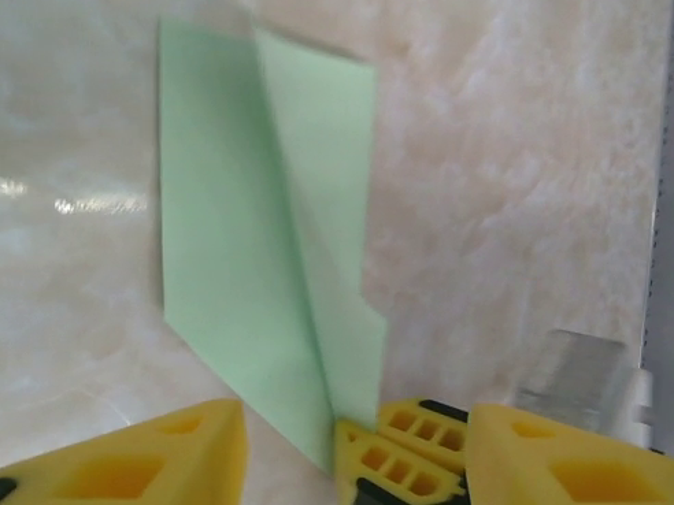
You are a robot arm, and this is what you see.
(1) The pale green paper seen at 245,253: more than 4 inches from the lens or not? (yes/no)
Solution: Yes
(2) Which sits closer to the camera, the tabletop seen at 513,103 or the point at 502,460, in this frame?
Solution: point at 502,460
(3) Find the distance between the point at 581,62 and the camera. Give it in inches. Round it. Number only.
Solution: 15
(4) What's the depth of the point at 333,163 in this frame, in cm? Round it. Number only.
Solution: 22
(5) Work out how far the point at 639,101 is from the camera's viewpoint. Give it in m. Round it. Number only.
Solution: 0.45
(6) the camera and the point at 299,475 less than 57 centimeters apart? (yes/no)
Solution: Yes
